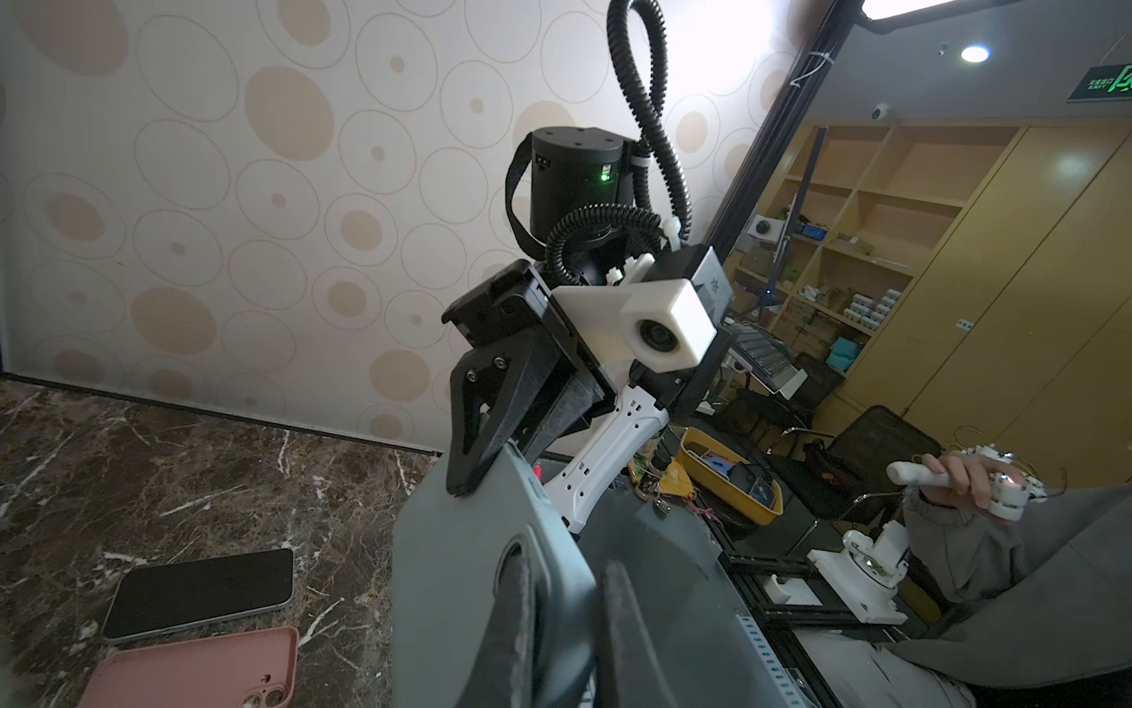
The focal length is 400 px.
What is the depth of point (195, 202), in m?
0.556
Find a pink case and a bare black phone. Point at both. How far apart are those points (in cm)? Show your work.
Pink case: at (197, 671), depth ≈ 36.8 cm
Bare black phone: at (198, 592), depth ≈ 41.4 cm
Offset in the image plane ≈ 5.9 cm
Depth offset = 41.4 - 36.8 = 4.6 cm
Distance = √(offset in the image plane² + depth offset²) = √(5.9² + 4.6²) = 7.5 cm
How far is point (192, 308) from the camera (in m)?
0.611
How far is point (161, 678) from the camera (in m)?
0.355
